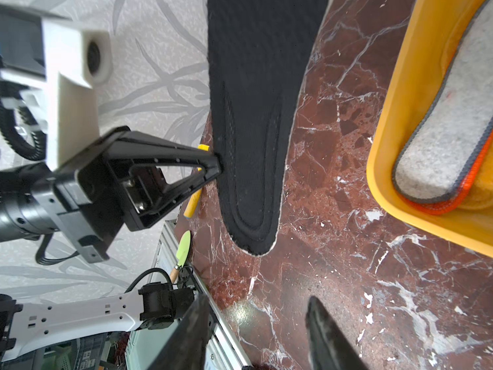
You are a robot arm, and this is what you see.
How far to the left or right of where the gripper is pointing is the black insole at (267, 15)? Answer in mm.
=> 6 mm to the right
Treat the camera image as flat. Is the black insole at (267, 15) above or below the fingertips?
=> above
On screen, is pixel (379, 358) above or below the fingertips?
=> below
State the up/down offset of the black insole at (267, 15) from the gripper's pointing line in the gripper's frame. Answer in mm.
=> 107 mm up
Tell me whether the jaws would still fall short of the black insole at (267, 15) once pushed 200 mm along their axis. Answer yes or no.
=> no
